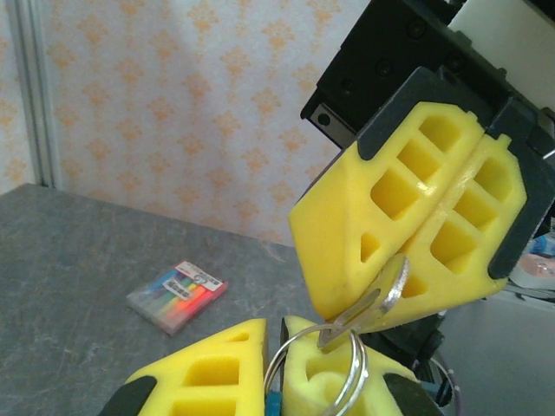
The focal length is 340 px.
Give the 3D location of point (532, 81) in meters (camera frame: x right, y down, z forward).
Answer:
(0.083, -0.041, 0.108)

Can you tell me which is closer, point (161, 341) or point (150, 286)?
point (161, 341)

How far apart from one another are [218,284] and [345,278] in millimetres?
530

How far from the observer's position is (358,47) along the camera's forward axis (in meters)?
0.12

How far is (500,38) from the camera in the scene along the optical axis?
0.349 feet

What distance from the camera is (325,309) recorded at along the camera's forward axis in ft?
0.26

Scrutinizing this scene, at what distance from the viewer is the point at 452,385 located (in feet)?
1.66

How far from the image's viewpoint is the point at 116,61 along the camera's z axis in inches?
26.67

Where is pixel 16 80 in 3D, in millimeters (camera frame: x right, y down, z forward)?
(-518, -259, 680)

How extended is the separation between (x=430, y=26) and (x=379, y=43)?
0.02 meters

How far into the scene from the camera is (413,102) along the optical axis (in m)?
0.09

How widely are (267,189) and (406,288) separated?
2.255 ft

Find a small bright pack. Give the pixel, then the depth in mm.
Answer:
(176, 295), 538 mm

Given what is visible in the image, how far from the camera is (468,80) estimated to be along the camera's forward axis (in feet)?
0.34

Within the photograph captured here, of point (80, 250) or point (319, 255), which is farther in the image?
point (80, 250)

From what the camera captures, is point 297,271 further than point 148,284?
Yes

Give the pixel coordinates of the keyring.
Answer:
(354, 373)

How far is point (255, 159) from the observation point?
2.410 ft

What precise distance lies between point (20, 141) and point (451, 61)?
2.856 feet

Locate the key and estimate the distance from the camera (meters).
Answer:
[383,297], 0.069 meters
